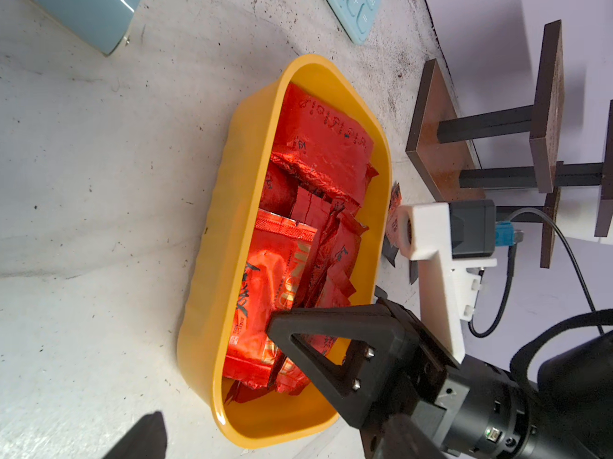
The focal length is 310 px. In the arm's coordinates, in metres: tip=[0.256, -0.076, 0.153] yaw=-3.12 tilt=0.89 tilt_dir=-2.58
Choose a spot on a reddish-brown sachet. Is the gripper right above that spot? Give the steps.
Reddish-brown sachet: pixel (282, 237)
Where the gripper would land: (112, 335)
Error right in the picture ≈ 0.082 m
Error up in the picture ≈ 0.055 m
Picture right, in the arm's axes = (cos(yaw), sin(yaw)) = (cos(-3.12), sin(-3.12)) = (-1.000, -0.022)
Picture up, in the arm's axes = (-sin(yaw), cos(yaw)) = (0.022, -1.000)
Move = error right · picture right + error up · picture up = 0.082 · (-1.000, -0.022) + 0.055 · (0.022, -1.000) = (-0.081, -0.057) m
Goal = tip + move = (0.256, -0.076) + (-0.081, -0.057) = (0.175, -0.133) m
Distance to move = √((-0.081)² + (-0.057)²) = 0.099 m
Lined up (within 0.02 m)? 0.099 ≥ 0.02, so no
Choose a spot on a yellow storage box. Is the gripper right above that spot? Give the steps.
Yellow storage box: pixel (275, 418)
Where the gripper would land: (112, 335)
Error right in the picture ≈ 0.092 m
Error up in the picture ≈ -0.068 m
Picture right, in the arm's axes = (cos(yaw), sin(yaw)) = (cos(-3.12), sin(-3.12)) = (-1.000, -0.022)
Picture up, in the arm's axes = (-sin(yaw), cos(yaw)) = (0.022, -1.000)
Move = error right · picture right + error up · picture up = 0.092 · (-1.000, -0.022) + (-0.068) · (0.022, -1.000) = (-0.093, 0.066) m
Goal = tip + move = (0.256, -0.076) + (-0.093, 0.066) = (0.163, -0.010) m
Distance to move = √((-0.093)² + 0.066²) = 0.114 m
Lined up (within 0.02 m)? 0.114 ≥ 0.02, so no
